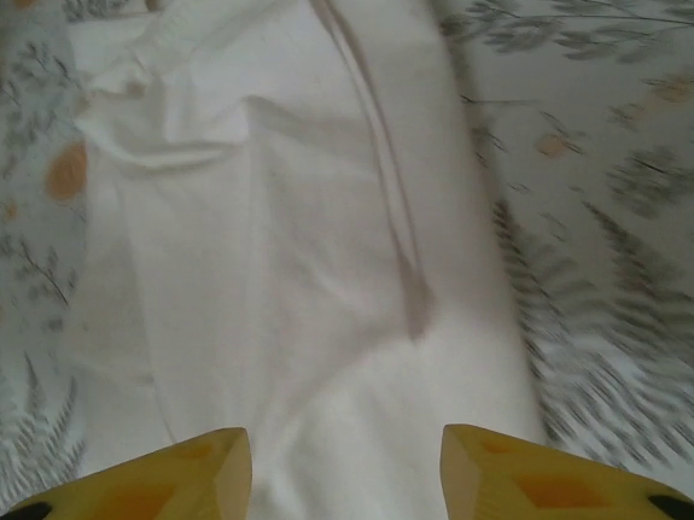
**Question:** Depth-wise, which is further back, the surface at (283, 307) or the surface at (513, 275)?
**Answer:** The surface at (283, 307).

**Question:** Give me the direct distance from the surface at (314, 409) to the surface at (283, 307). (Unit: cm)
**Answer:** 4.5 centimetres.

**Question:** What's the camera depth reading for the surface at (314, 409)? (Unit: cm)
**Answer:** 18.5 centimetres.

**Question:** Which one's nearer, the surface at (320, 64) or the surface at (519, 512)?
**Answer:** The surface at (519, 512).

**Question:** What's the camera's distance to the surface at (211, 237)? (Unit: cm)
**Answer:** 22.5 centimetres.

**Question:** How far is the surface at (513, 275) from the surface at (267, 305)? (Unit: cm)
**Answer:** 10.1 centimetres.

**Question:** Along the viewing direction, how far away is the surface at (267, 305)? (Unit: cm)
**Answer:** 20.4 centimetres.

